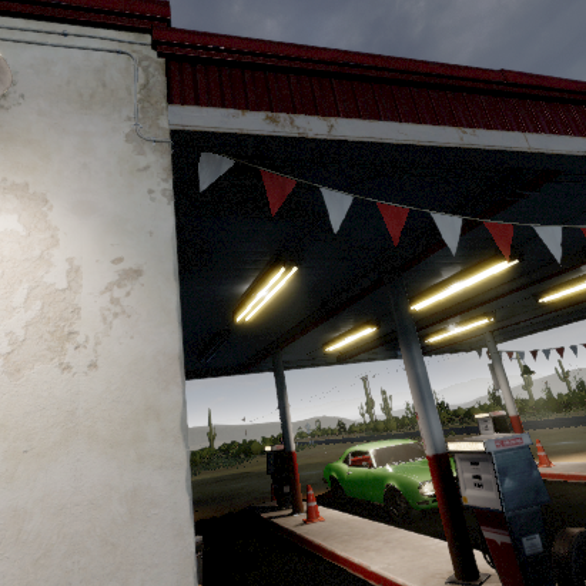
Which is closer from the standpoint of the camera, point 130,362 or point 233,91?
point 130,362

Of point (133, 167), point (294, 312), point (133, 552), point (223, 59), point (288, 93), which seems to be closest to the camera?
point (133, 552)

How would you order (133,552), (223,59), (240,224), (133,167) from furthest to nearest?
(240,224), (223,59), (133,167), (133,552)

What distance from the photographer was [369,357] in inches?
704

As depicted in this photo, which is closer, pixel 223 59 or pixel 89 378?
pixel 89 378

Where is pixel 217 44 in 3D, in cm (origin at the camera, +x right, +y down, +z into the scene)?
(-53, -176, 301)

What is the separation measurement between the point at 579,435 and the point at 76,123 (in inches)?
949

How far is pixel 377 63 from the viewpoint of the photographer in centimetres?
348

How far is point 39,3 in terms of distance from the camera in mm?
2654

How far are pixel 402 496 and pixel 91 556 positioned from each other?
919 cm

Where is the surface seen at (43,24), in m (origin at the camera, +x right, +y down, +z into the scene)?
(-1.63, -1.75, 2.70)

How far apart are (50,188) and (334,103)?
209 cm

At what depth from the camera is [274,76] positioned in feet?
10.6

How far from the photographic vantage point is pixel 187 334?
33.1 ft

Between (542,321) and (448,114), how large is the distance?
14571 millimetres

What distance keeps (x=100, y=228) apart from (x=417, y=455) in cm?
1095

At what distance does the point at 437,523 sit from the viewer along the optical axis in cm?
986

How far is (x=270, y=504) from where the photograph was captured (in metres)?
13.8

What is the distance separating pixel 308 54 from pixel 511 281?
7.84 meters

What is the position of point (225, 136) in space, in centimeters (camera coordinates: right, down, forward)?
(-46, -106, 295)

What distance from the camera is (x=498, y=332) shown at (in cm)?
1756

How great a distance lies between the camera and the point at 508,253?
12.8 ft
